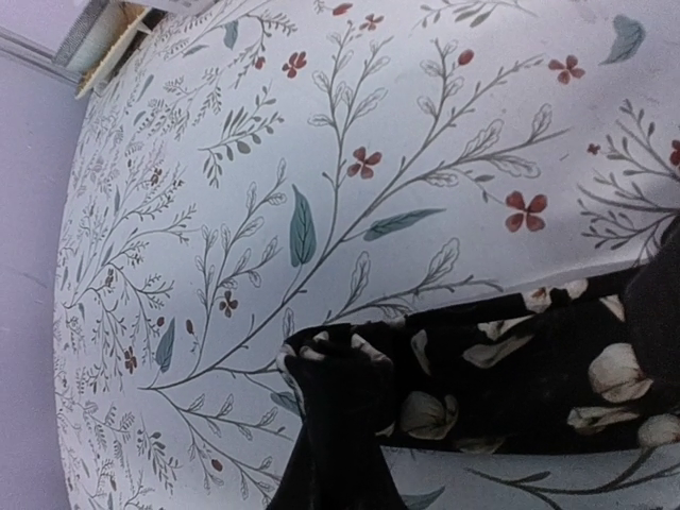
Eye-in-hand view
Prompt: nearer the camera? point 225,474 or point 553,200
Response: point 553,200

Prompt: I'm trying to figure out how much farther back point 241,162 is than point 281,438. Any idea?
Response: 1.8 inches

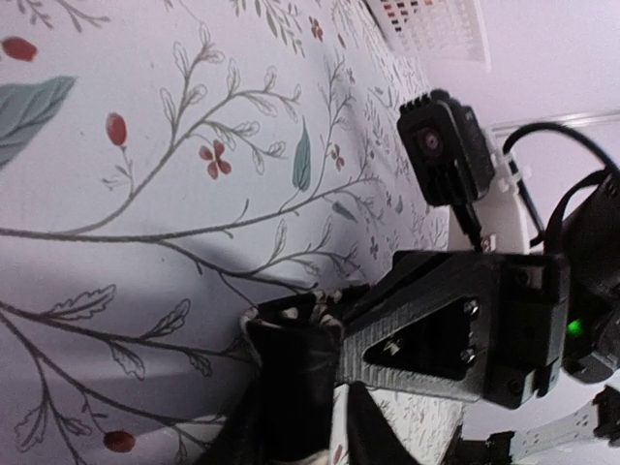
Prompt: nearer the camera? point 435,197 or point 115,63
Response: point 115,63

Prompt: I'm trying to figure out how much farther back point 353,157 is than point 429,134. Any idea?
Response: 1.9 inches

